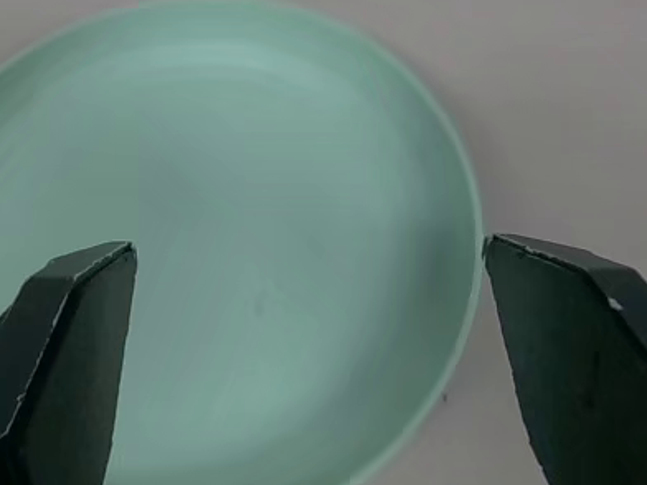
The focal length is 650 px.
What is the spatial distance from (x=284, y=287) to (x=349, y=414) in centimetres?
4.6

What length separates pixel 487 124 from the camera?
0.786ft

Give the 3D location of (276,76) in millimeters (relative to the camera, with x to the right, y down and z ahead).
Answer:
(-18, -63, 243)

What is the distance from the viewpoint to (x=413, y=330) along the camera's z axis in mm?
197

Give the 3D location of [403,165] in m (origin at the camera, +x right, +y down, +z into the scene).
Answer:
(0.026, -0.026, 0.221)

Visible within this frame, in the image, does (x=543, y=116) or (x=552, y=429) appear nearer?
(x=552, y=429)

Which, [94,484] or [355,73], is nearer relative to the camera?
[94,484]

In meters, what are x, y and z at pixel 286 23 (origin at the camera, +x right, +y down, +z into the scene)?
(-0.014, -0.081, 0.235)

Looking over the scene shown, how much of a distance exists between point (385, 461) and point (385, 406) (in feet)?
0.057

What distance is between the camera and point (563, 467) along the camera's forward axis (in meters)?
0.087

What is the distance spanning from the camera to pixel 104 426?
0.084m

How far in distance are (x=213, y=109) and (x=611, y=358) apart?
0.191 meters

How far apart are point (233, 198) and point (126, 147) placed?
0.047 metres

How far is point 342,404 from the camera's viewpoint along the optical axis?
192mm

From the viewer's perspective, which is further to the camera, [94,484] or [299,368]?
[299,368]

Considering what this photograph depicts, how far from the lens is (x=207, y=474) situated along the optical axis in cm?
18.6

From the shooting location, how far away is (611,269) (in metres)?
0.083

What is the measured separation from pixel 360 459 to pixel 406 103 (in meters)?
0.114

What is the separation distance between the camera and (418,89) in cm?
21.6

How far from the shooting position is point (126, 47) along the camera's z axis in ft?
0.794
